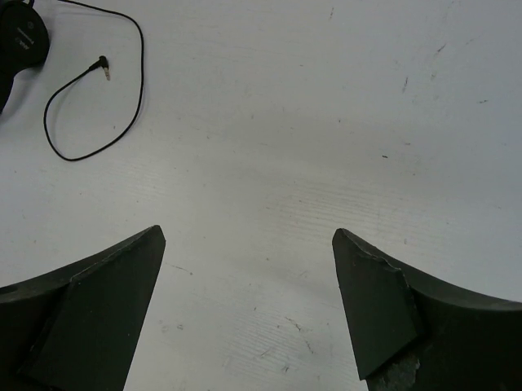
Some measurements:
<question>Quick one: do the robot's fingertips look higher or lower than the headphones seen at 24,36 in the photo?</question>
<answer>The robot's fingertips are lower in the photo.</answer>
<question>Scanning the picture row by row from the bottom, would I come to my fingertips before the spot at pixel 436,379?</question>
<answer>No.</answer>
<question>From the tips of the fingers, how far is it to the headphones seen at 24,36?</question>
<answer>Distance from the claw tips to the headphones seen at 24,36 is estimated at 39.1 centimetres.</answer>
